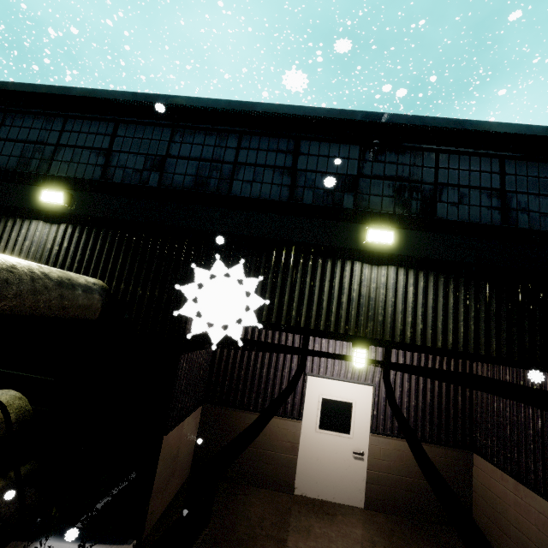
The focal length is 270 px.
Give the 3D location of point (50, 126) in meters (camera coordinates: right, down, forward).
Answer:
(-4.84, -3.21, 5.95)

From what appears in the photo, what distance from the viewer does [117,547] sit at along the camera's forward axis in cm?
404

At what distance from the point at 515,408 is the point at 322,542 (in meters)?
4.17

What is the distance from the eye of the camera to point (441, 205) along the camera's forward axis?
16.7 ft

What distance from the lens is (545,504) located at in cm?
421

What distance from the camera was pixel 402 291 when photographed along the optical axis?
467 cm

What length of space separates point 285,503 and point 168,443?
9.40 ft

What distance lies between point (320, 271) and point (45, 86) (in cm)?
695

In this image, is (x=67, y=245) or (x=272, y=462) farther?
(x=272, y=462)

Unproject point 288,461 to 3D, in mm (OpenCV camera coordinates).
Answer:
(311, 4124, 6039)

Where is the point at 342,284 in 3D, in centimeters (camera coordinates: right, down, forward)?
(120, 19, 475)

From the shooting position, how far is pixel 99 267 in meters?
5.07

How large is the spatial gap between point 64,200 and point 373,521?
28.5ft

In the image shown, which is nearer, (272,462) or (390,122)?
(390,122)

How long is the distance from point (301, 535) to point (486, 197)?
6.90 m

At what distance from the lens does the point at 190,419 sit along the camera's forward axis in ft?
18.6

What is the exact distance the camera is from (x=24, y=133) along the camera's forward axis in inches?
234

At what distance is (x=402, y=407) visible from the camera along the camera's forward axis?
612 cm

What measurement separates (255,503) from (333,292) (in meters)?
4.51

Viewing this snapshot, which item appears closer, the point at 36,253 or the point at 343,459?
the point at 36,253

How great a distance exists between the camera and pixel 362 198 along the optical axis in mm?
5207
